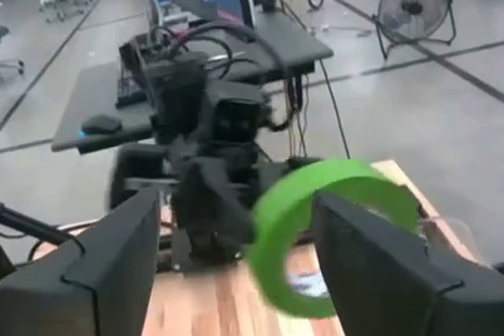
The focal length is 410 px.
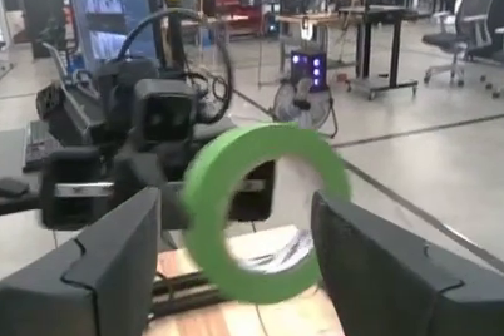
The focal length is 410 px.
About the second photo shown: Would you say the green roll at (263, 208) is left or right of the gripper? It's right for the green roll at (263, 208).
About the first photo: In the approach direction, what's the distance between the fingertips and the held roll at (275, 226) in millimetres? That'd be 120 millimeters.
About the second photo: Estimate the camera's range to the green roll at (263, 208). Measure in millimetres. 359 millimeters from the camera.
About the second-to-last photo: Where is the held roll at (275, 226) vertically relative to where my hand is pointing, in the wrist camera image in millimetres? Offset is 85 millimeters down.
